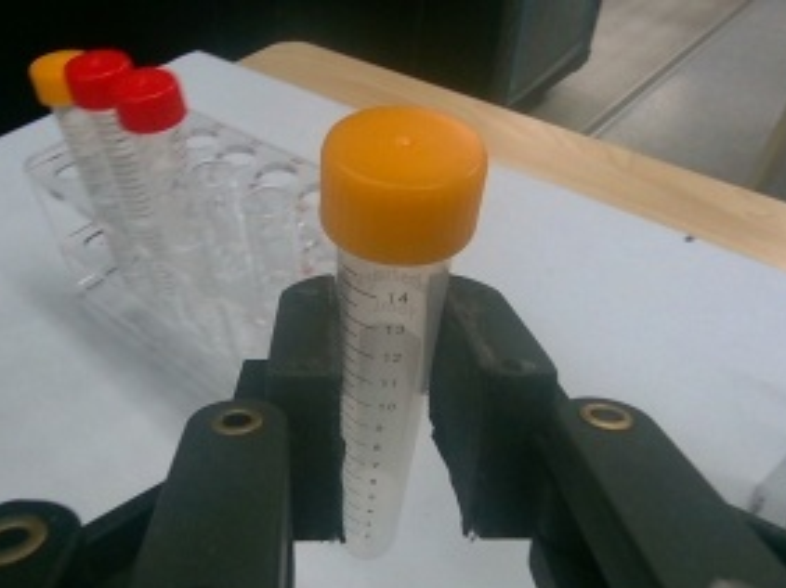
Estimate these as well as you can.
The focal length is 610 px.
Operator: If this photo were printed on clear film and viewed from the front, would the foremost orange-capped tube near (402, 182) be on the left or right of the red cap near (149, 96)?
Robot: right
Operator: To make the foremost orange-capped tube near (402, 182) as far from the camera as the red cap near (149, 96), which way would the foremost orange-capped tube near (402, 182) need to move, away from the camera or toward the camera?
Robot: away from the camera
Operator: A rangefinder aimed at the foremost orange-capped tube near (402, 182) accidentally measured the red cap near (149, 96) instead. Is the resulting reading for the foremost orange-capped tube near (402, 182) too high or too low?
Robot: too high
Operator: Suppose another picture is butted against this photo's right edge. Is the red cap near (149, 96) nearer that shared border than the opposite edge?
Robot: no
